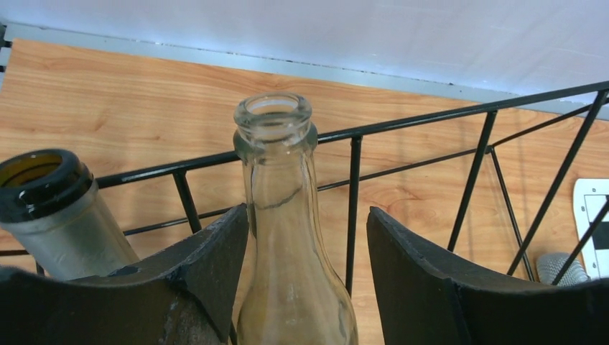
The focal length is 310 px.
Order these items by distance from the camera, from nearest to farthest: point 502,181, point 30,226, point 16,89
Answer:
point 30,226, point 16,89, point 502,181

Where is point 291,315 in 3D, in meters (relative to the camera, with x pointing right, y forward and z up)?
(-0.009, 0.155, -0.070)

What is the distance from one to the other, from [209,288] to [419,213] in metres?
0.329

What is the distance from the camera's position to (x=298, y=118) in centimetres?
11.4

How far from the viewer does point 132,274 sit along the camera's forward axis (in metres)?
0.070

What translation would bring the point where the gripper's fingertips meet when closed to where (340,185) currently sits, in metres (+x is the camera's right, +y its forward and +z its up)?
(0.037, 0.215, 0.005)

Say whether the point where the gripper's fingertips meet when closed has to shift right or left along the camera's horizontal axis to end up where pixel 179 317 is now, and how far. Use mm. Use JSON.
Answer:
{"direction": "left", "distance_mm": 27}

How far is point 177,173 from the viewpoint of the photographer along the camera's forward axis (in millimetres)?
136

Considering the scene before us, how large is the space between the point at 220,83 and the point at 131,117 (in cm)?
10.3

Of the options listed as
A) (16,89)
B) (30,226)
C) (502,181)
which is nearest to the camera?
(30,226)

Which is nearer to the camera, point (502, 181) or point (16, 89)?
point (16, 89)

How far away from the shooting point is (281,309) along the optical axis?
0.153 m

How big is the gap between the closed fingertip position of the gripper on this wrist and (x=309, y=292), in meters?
0.040

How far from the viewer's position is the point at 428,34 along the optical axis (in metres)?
0.335

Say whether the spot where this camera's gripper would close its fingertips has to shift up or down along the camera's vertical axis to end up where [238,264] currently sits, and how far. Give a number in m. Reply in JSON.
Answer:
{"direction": "down", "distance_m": 0.018}

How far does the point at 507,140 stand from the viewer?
16.41 inches

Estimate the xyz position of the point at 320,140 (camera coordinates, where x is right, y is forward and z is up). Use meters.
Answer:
(0.005, 0.147, 0.016)

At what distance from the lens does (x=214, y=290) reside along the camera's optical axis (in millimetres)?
92

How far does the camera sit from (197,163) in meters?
0.136

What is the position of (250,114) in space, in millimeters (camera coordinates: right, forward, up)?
(-21, 111, 22)

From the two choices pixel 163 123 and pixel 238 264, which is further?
pixel 163 123

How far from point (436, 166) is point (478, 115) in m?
0.101

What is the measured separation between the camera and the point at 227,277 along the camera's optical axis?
0.351 feet

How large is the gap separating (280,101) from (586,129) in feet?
0.702

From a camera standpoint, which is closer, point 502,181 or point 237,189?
point 237,189

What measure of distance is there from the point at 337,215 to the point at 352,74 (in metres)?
0.187

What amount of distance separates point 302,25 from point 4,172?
0.297 m
